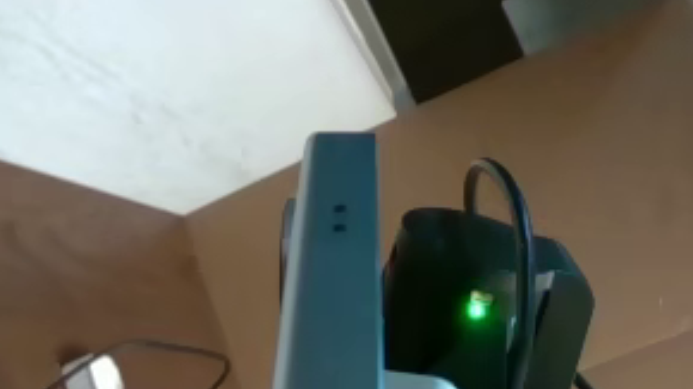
1. Guess how far the spot at pixel 369,106 is from the lens. Use m.
roughly 1.010 m
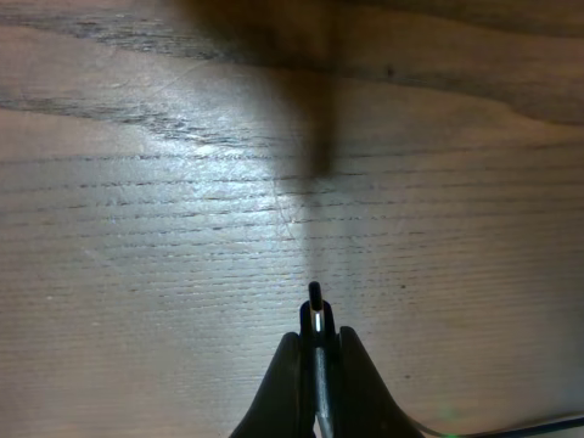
2. Guess how far the spot at pixel 314,372 is from the lens. Use m.
roughly 0.075 m
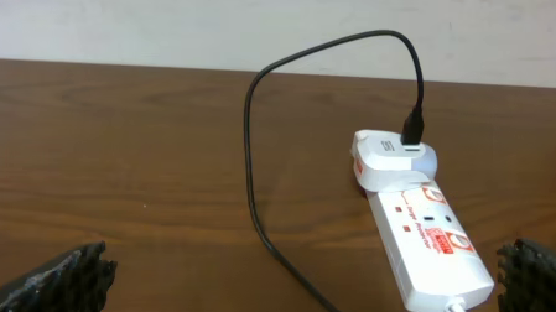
3. Guess how far the spot at pixel 216,277 is from the lens. Use m.
roughly 0.299 m
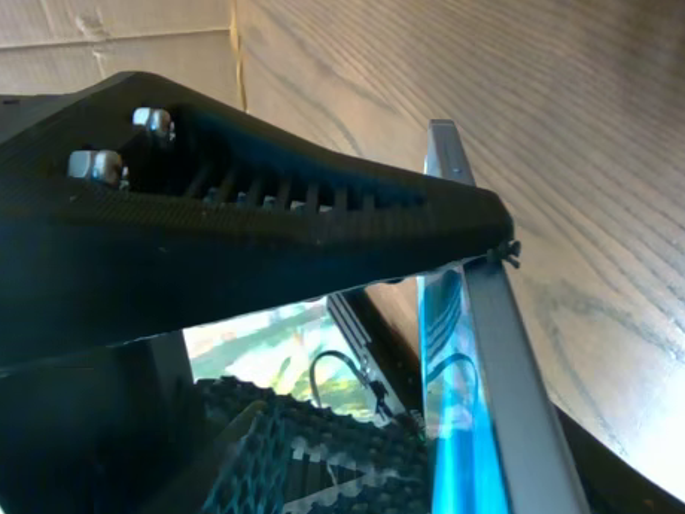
4. Guess how far the spot at pixel 663,11 is from the lens. Use m.
roughly 0.151 m
